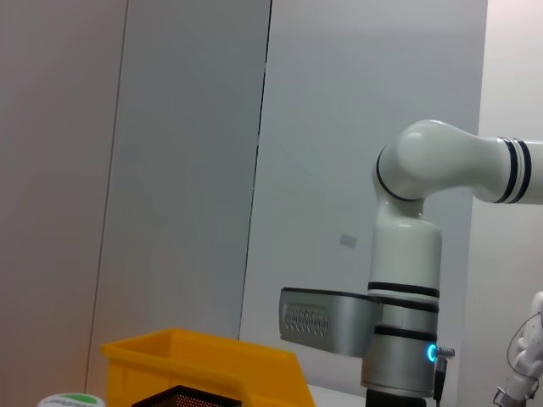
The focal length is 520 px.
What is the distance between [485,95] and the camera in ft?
6.99

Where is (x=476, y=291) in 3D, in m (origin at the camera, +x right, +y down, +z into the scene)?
(0.907, 0.369, 2.248)

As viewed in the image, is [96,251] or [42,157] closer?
[42,157]

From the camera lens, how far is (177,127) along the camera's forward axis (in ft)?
2.52

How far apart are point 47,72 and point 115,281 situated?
0.886 feet

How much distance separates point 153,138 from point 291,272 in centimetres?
39.1

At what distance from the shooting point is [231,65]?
2.954 feet

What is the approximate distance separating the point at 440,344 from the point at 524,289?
64.29 inches

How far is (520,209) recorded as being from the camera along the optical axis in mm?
2327

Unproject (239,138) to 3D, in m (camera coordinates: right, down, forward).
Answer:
(-0.048, -0.124, 0.947)

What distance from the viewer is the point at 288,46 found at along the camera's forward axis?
1.01m

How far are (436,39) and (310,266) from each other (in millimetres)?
460

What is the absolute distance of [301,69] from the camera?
3.266ft

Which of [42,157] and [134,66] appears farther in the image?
[134,66]

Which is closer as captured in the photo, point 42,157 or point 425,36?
point 42,157

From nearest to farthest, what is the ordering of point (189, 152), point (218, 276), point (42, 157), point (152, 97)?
point (42, 157)
point (152, 97)
point (189, 152)
point (218, 276)

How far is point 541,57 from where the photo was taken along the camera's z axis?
2158 millimetres

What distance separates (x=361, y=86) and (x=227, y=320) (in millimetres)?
498

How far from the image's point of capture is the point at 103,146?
2.075ft

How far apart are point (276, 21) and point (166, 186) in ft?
1.50

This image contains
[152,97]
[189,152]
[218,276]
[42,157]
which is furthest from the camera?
[218,276]

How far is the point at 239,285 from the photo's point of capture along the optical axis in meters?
0.99

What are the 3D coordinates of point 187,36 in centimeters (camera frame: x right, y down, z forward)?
(-11.8, -25.4, 77.6)
